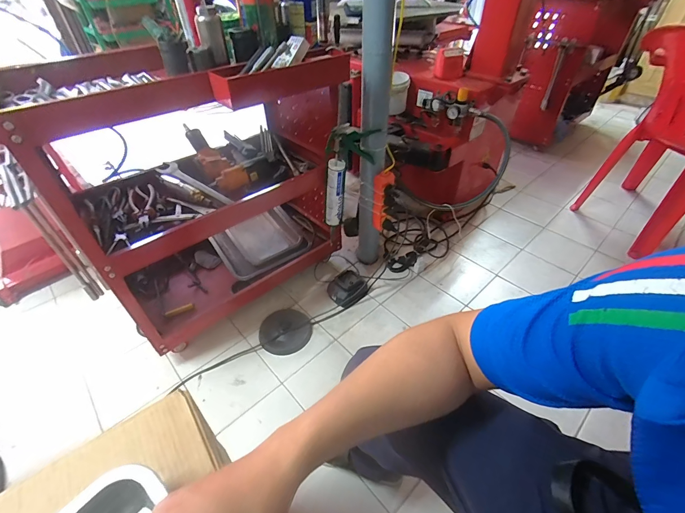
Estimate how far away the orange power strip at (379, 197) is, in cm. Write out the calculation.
Edges: (389, 169), (375, 229)
Real size ≈ 19.4 cm
Size in pixels = √((389 - 375)² + (229 - 169)²) = 62 px
Focal length ≈ 330 px
Distance = focal length · real size / size in pixels = 330 · 19.4 / 62 = 103.3 cm
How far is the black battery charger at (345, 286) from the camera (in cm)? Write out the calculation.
Edges: (335, 303), (363, 277)
Real size ≈ 13.1 cm
Size in pixels = √((363 - 335)² + (303 - 277)²) = 38 px
Distance = focal length · real size / size in pixels = 330 · 13.1 / 38 = 113.8 cm
